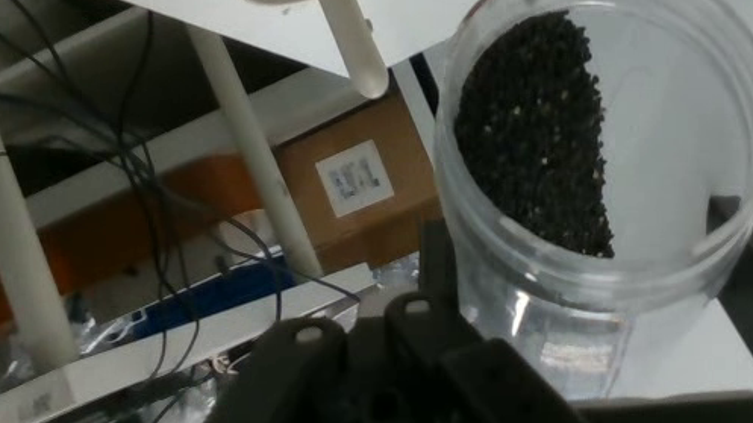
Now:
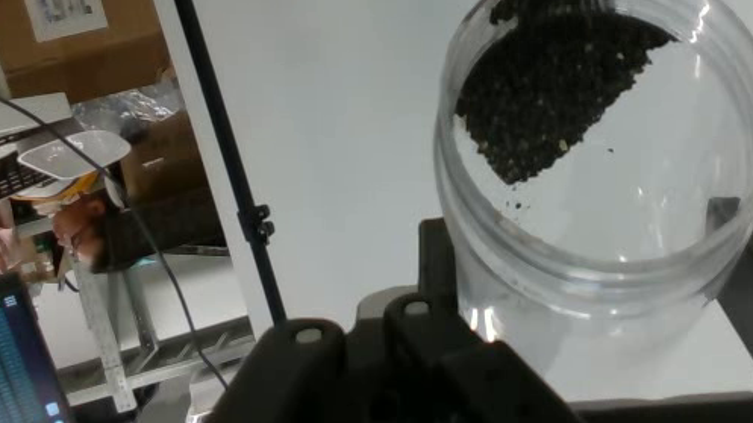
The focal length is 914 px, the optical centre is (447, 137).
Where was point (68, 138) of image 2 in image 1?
[368, 300]
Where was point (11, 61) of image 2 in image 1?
[317, 238]
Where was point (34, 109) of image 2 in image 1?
[341, 283]
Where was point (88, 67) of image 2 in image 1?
[381, 234]
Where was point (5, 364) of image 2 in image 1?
out of view
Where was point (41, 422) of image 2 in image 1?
out of view
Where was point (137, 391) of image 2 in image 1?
out of view
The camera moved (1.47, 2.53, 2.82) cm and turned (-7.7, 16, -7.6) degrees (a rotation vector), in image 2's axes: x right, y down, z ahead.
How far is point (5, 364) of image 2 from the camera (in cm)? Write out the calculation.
Same point in image 1: out of view, so can't triangulate
Estimated depth ≈ 100.5 cm
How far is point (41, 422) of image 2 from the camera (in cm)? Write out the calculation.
Same point in image 1: out of view, so can't triangulate
Estimated depth ≈ 102.5 cm
